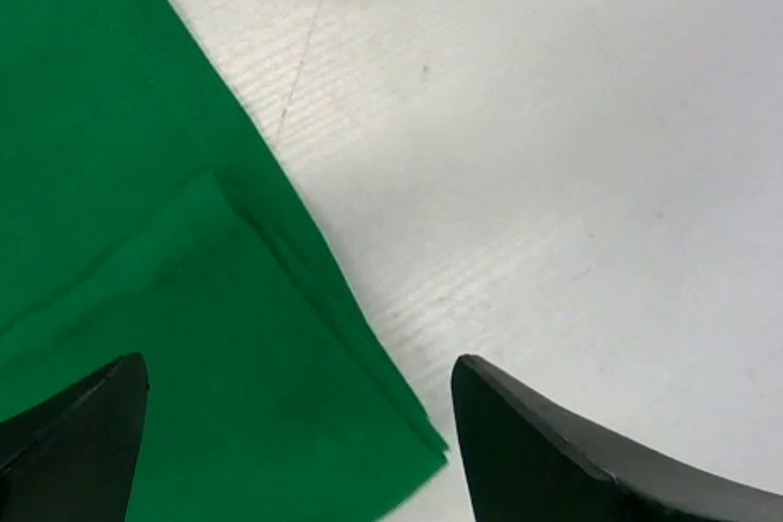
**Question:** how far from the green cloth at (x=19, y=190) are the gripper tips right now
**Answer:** approx. 12.0 centimeters

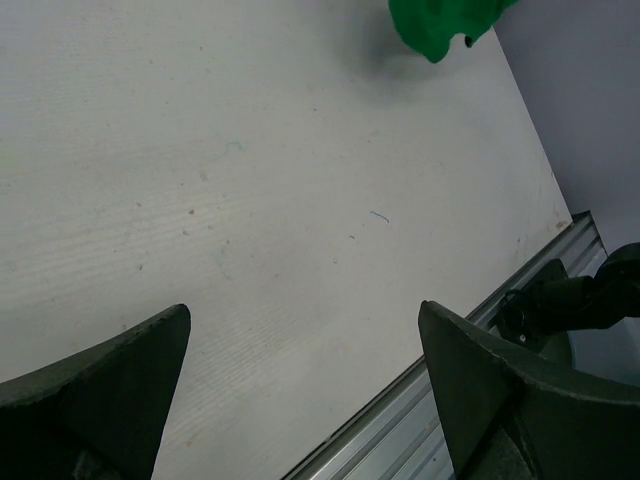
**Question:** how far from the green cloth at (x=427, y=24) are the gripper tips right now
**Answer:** approx. 29.8 centimeters

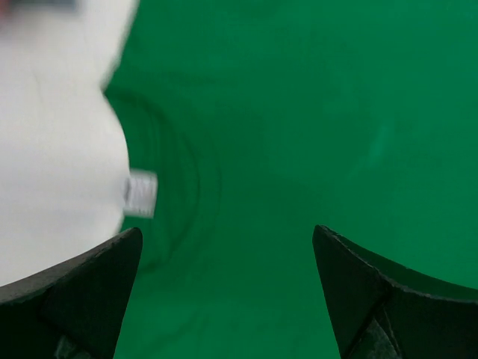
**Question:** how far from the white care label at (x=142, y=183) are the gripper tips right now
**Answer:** approx. 13.7 centimeters

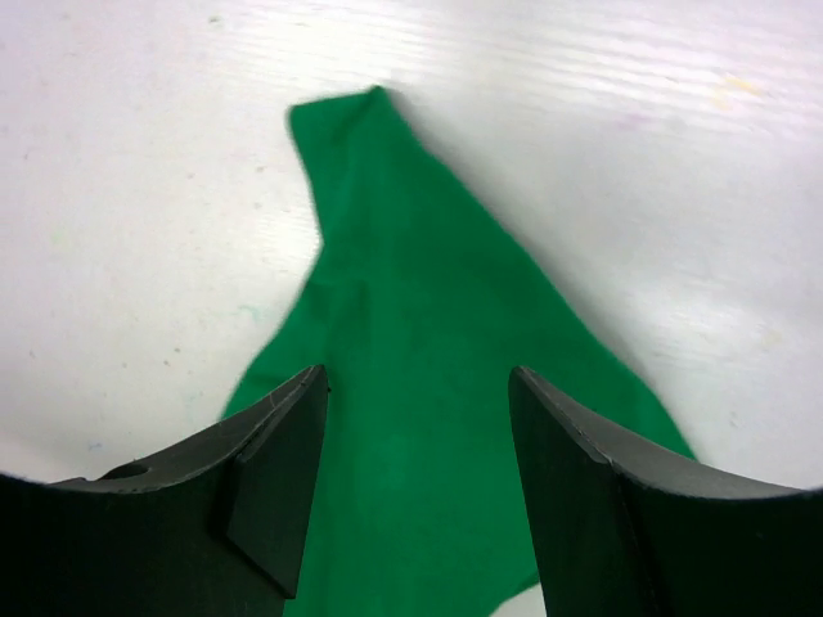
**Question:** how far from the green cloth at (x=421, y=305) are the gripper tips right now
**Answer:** approx. 10.5 centimeters

